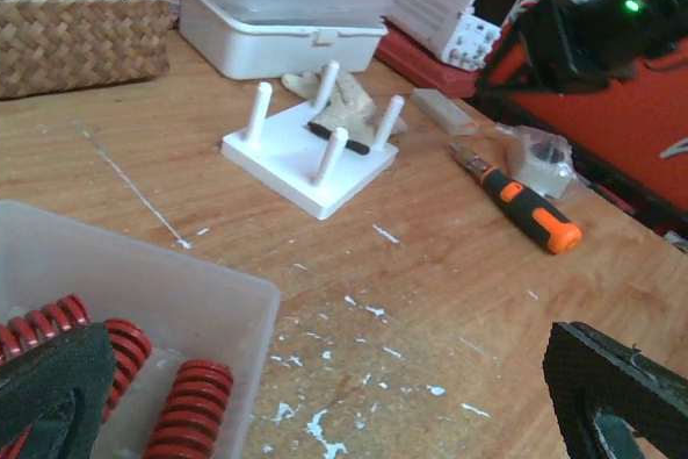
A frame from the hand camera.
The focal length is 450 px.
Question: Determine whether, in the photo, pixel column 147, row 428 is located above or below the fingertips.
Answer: Below.

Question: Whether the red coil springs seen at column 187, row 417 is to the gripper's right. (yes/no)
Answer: No.

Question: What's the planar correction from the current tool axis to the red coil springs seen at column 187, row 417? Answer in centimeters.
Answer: 6.3 cm to the left and 10.8 cm down.

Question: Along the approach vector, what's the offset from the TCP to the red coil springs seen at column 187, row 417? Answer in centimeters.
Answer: Roughly 6.3 cm.

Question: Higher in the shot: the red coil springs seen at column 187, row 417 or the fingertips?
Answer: The fingertips.

